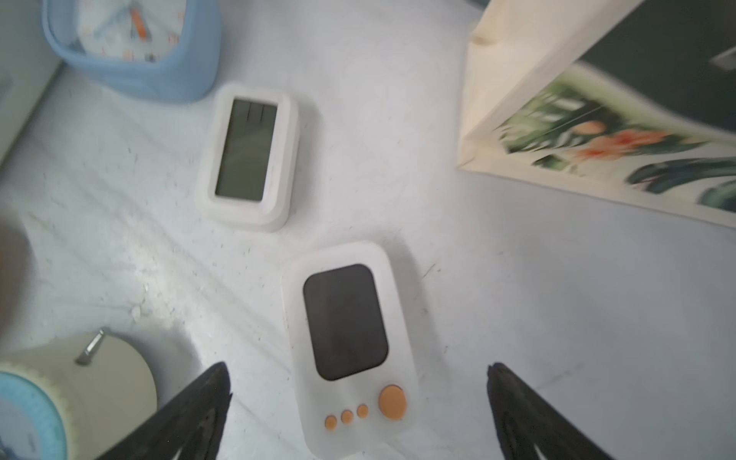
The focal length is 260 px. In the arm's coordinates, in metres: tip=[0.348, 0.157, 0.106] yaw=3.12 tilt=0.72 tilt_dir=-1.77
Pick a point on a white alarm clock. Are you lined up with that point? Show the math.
White alarm clock: at (350, 338)
Spot straight below the gripper: (345, 350)
Error right in the picture ≈ 0.003 m
Error up in the picture ≈ 0.006 m
Picture right, in the arm's axes = (cos(yaw), sin(yaw)) = (cos(3.12), sin(3.12)) = (-1.000, 0.022)
Picture up, in the arm's axes = (-sin(yaw), cos(yaw)) = (-0.022, -1.000)
Move = error right × picture right + error up × picture up = 0.003 × (-1.000, 0.022) + 0.006 × (-0.022, -1.000) = (-0.003, -0.006) m
Goal = tip + move = (0.348, 0.157) + (-0.003, -0.006) = (0.345, 0.151) m
Length of the move = √((-0.003)² + (-0.006)²) = 0.007 m
Lined up (within 0.02 m)? 0.007 < 0.02, so yes
